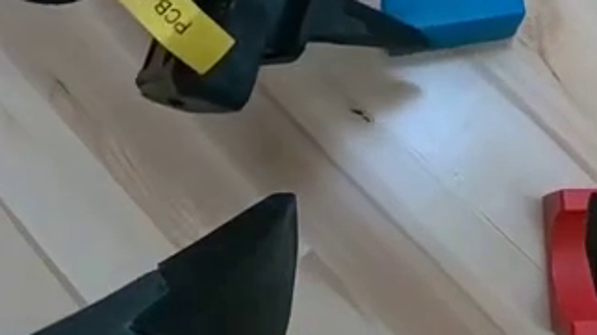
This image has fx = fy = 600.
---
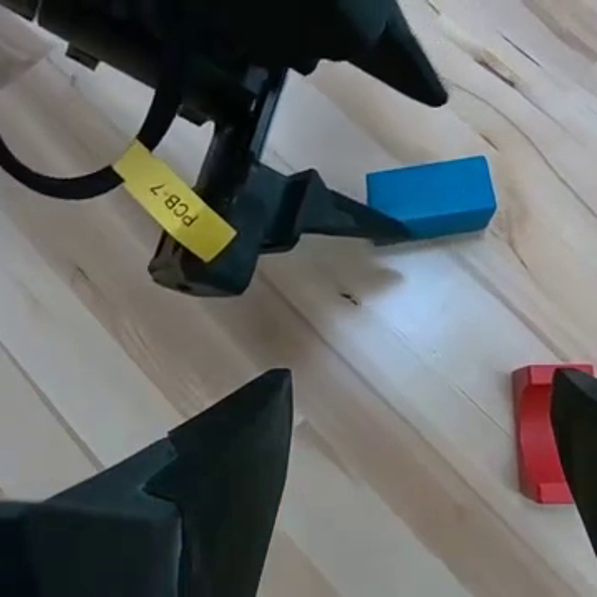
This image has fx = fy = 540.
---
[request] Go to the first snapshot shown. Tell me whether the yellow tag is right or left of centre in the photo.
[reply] left
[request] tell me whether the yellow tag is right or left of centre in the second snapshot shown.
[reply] left
